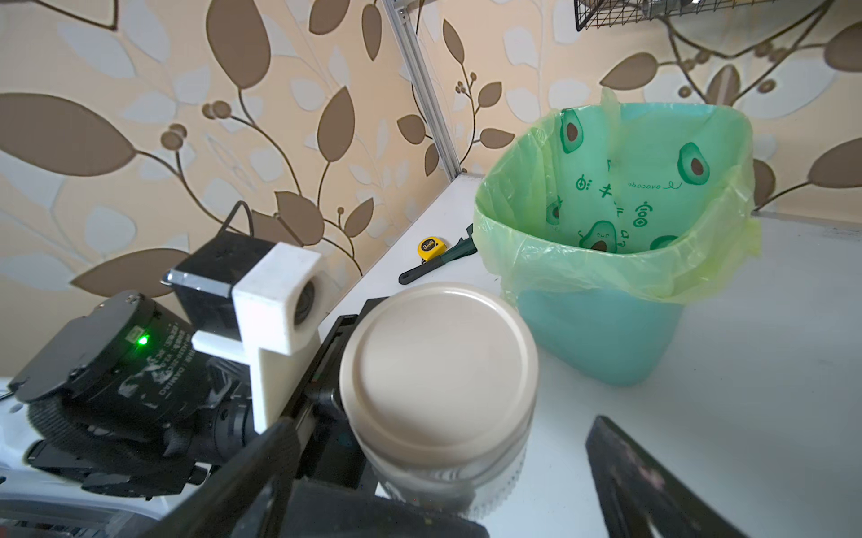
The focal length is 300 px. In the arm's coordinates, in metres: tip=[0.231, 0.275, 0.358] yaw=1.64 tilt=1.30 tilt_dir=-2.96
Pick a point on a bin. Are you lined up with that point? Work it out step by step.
Bin: pixel (606, 344)
Going straight down, the gripper lands: below the picture
Offset right in the picture ≈ 0.099 m
Offset up in the picture ≈ 0.149 m
Picture right, in the arm's axes = (cos(yaw), sin(yaw)) = (cos(1.64), sin(1.64)) = (-0.069, 0.998)
Picture up, in the arm's axes = (-sin(yaw), cos(yaw)) = (-0.998, -0.069)
Move = offset right · picture right + offset up · picture up = 0.099 · (-0.069, 0.998) + 0.149 · (-0.998, -0.069) = (-0.156, 0.089) m
Goal = tip + move = (0.231, 0.275) + (-0.156, 0.089) = (0.075, 0.364) m
Distance to move = √((-0.156)² + 0.089²) = 0.180 m
Lined up (within 0.02 m)? 0.180 ≥ 0.02, so no
